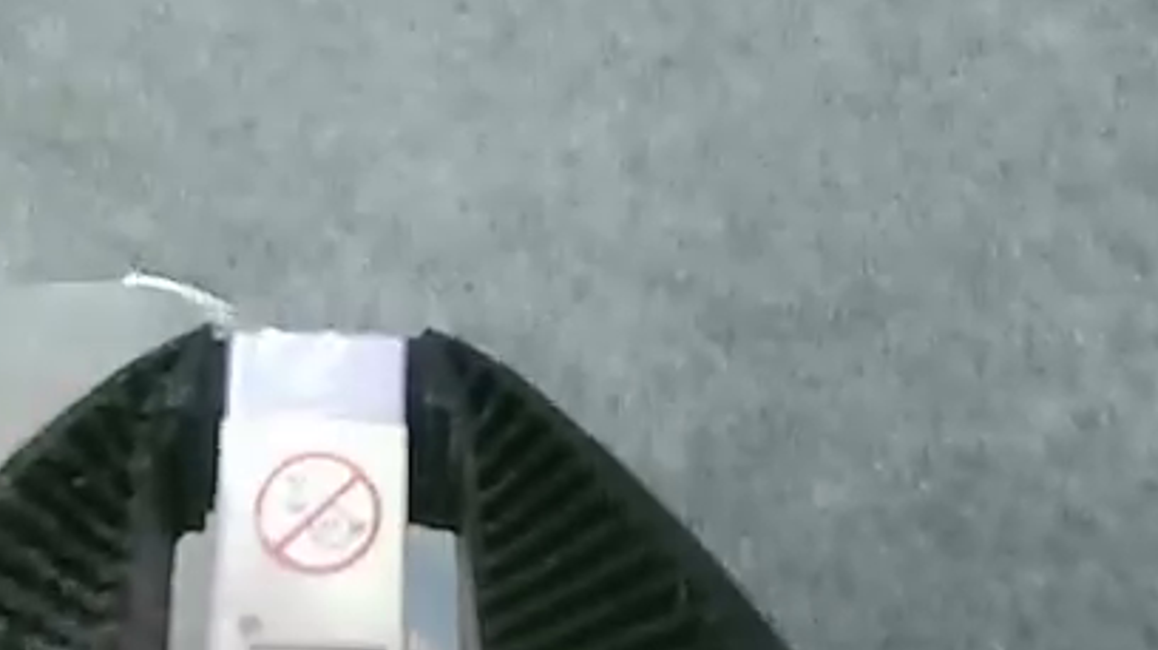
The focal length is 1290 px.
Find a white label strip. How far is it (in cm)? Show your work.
Location: (310, 518)
Edges: (211, 616), (402, 621)
Apparent size = √((402 − 211)² + (621 − 616)²) = 191 px
Physical size ≈ 1.8 cm
Distance from the camera = focal length × physical size / apparent size = 1290 × 1.8 / 191 = 12.2 cm
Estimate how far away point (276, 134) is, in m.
0.348
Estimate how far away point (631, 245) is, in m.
0.325
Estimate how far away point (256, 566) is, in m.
0.121
